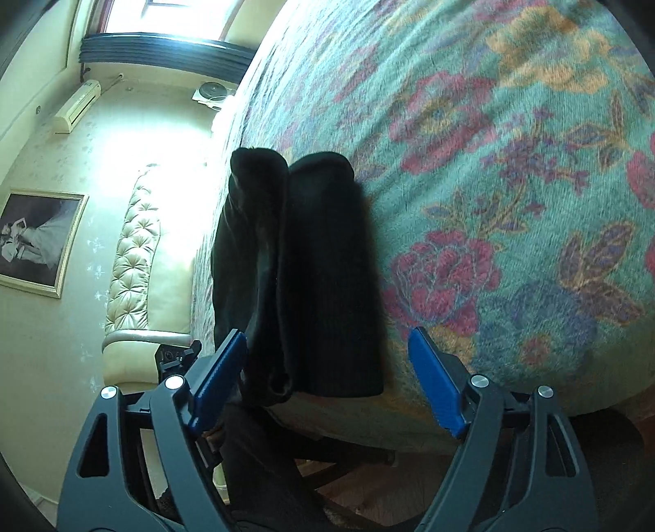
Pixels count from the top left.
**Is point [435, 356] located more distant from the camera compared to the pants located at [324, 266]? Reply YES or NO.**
NO.

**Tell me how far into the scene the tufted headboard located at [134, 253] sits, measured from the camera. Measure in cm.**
Roughly 126.9 centimeters from the viewpoint.

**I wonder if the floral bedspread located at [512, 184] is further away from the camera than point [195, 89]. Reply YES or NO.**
NO.

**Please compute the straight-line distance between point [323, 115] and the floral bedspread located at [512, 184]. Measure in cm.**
That's roughly 24.5 centimeters.

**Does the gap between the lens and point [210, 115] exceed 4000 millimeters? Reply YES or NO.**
NO.

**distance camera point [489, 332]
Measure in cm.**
Point [489, 332] sits about 9.8 centimeters away.

